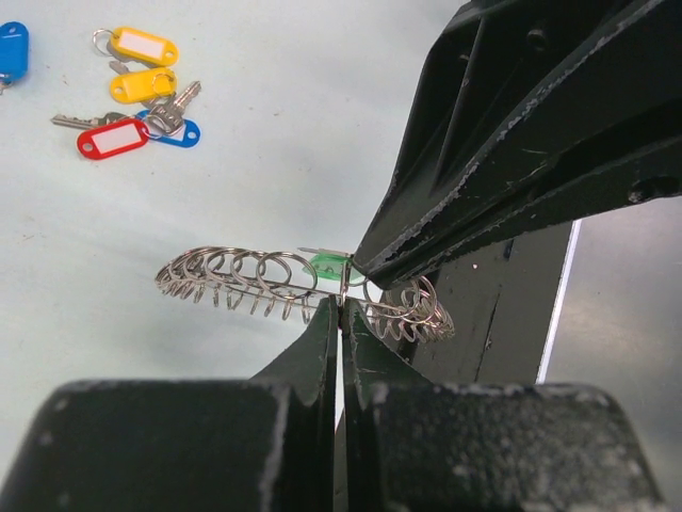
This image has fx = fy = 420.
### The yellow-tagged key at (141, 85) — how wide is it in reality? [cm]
roughly 2.1 centimeters

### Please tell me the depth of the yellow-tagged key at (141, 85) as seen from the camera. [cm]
roughly 31.1 centimeters

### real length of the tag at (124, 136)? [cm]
roughly 4.8 centimeters

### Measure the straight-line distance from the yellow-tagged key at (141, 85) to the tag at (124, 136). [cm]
roughly 4.3 centimeters

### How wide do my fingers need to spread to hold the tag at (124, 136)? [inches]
roughly 0.8 inches

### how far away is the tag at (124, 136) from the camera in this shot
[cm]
roughly 30.1 centimeters

